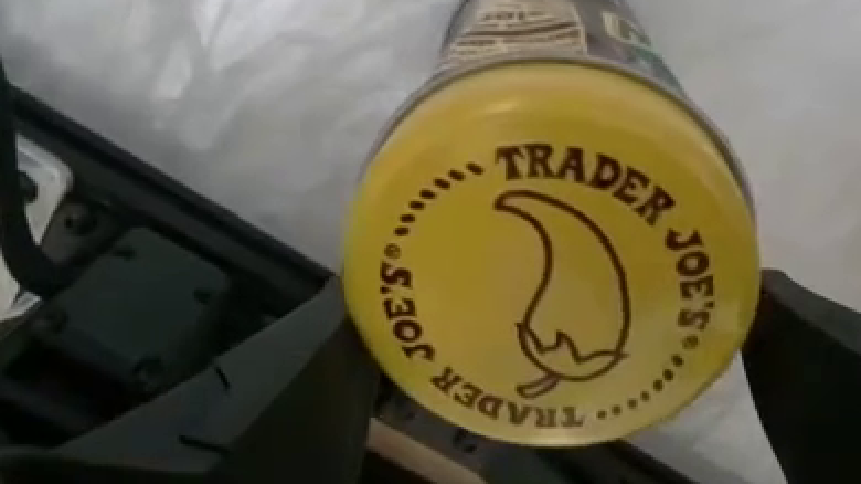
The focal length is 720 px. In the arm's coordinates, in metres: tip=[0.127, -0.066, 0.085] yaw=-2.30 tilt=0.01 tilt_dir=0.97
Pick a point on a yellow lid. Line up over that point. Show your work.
Yellow lid: at (553, 283)
Going straight down, the gripper lands at: (558, 310)
Offset right in the image ≈ -0.002 m
Offset up in the image ≈ 0.017 m
Image right, in the arm's axes = (cos(yaw), sin(yaw)) = (cos(-2.30), sin(-2.30)) = (-0.666, -0.746)
Image up, in the arm's axes = (-sin(yaw), cos(yaw)) = (0.746, -0.666)
Move = offset right × image right + offset up × image up = -0.002 × (-0.666, -0.746) + 0.017 × (0.746, -0.666) = (0.014, -0.010) m
Target = tip + move = (0.127, -0.066) + (0.014, -0.010) = (0.141, -0.076) m
Length of the move = √(0.014² + (-0.010)²) = 0.017 m
Lined up already (within 0.02 m)? 0.017 < 0.02, so yes
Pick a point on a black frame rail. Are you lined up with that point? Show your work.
Black frame rail: at (182, 202)
Going straight down, the gripper lands at: (558, 310)
Offset right in the image ≈ -0.095 m
Offset up in the image ≈ -0.015 m, ignoring height (the point only appears above the landing spot because of the viewpoint)
Image right, in the arm's axes = (cos(yaw), sin(yaw)) = (cos(-2.30), sin(-2.30)) = (-0.666, -0.746)
Image up, in the arm's axes = (-sin(yaw), cos(yaw)) = (0.746, -0.666)
Move = offset right × image right + offset up × image up = -0.095 × (-0.666, -0.746) + (-0.015) × (0.746, -0.666) = (0.052, 0.081) m
Target = tip + move = (0.127, -0.066) + (0.052, 0.081) = (0.179, 0.015) m
Length of the move = √(0.052² + 0.081²) = 0.096 m
Lined up (within 0.02 m)? 0.096 ≥ 0.02, so no
